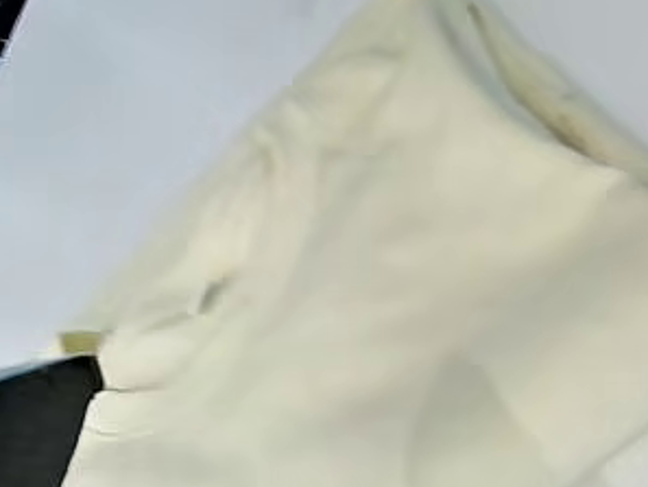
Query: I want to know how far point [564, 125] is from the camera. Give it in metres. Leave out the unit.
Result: 0.202
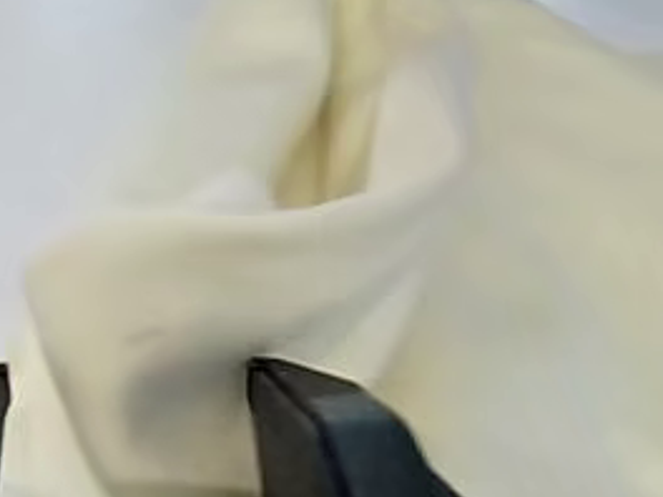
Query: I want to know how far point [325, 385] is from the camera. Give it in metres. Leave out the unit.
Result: 0.079
